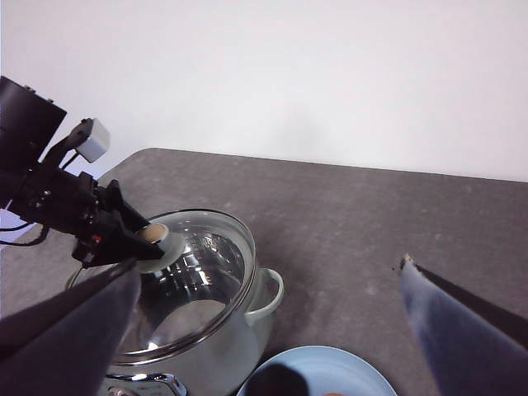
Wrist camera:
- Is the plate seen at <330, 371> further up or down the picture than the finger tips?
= down
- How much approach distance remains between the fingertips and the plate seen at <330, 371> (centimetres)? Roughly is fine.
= 24
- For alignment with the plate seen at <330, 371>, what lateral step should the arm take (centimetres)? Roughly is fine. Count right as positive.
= 8
